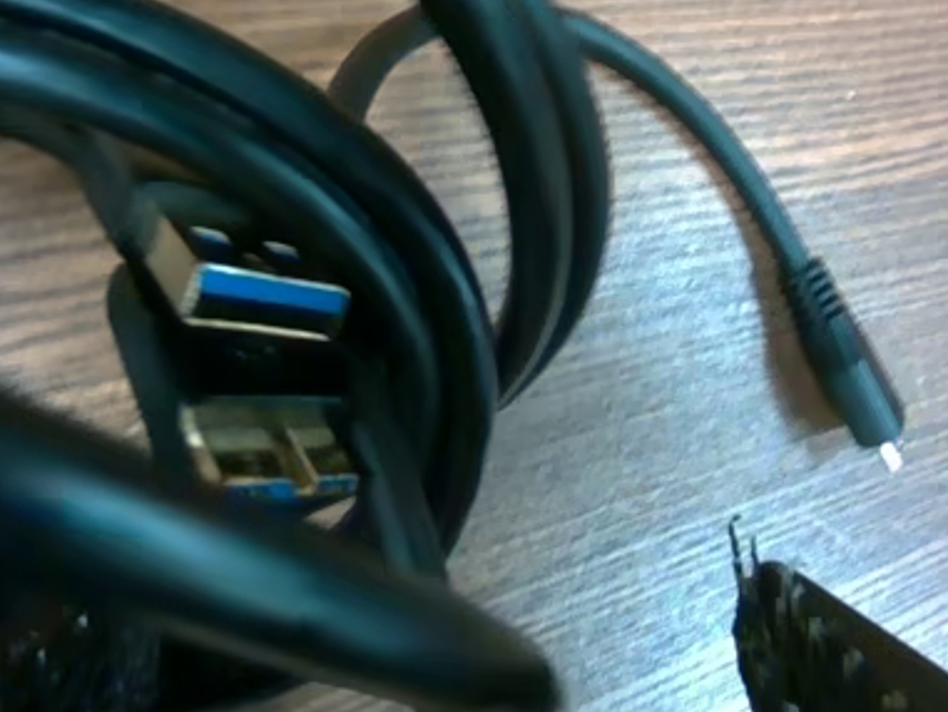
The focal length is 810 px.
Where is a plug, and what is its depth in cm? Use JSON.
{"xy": [834, 342], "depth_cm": 16.0}
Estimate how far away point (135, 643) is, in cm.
9.1
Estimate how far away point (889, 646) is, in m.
0.071
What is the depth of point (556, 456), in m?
0.144
